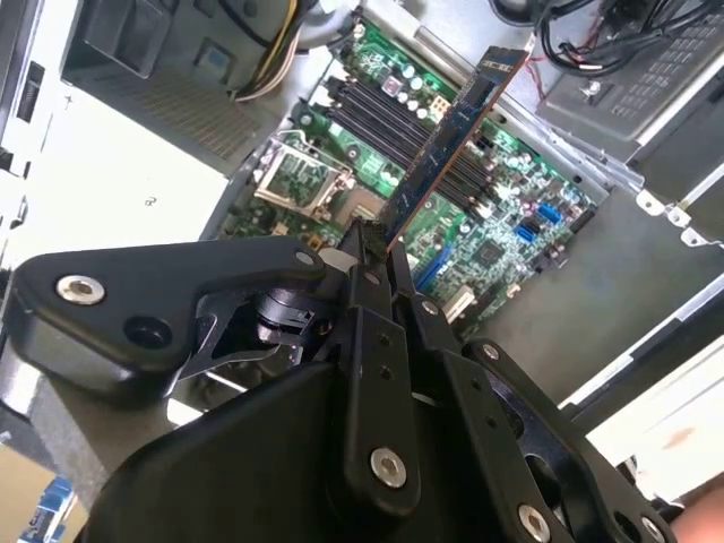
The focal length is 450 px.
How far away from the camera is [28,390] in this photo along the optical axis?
67mm

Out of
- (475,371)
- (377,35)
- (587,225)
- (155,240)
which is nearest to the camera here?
(475,371)

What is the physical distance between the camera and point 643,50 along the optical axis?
25.3 cm

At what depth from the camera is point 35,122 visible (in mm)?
195

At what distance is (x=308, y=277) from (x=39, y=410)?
0.183 ft

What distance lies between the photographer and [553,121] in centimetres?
31.0

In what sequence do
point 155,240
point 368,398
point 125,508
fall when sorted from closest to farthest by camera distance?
1. point 125,508
2. point 368,398
3. point 155,240

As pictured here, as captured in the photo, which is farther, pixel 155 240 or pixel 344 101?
pixel 344 101

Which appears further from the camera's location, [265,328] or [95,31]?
[95,31]

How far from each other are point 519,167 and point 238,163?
0.227m

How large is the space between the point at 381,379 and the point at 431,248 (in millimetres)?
318

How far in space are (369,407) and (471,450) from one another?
19 millimetres

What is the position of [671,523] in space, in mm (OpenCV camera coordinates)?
(528, 429, 754)

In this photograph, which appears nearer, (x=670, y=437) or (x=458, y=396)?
(x=458, y=396)

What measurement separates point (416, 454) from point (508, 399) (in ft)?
0.141

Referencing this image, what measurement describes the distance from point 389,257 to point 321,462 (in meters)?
0.088

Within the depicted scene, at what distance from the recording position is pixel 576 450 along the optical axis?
3.55 inches

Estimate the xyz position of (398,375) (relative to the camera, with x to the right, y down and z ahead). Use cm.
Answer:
(0.7, 2.0, 8.4)

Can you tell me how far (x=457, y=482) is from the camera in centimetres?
7.4

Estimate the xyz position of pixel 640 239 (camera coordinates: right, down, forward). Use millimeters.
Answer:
(202, -23, 320)

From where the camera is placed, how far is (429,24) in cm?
32.2

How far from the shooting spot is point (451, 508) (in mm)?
70

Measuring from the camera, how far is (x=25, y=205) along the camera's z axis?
0.219 m
